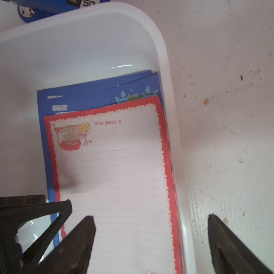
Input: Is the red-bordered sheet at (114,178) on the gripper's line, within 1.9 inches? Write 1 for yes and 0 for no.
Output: 0
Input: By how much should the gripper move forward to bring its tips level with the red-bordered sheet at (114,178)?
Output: roughly 4.0 inches
